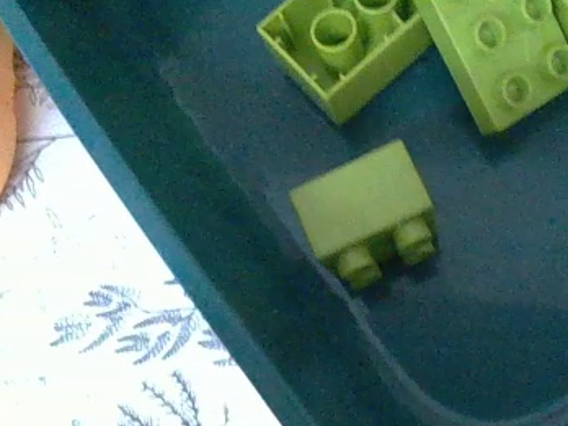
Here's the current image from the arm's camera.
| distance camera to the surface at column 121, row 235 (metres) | 0.210 |
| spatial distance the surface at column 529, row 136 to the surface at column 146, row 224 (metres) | 0.112 |
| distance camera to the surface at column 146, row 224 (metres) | 0.134 |
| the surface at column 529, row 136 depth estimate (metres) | 0.181 |
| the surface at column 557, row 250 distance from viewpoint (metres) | 0.170 |
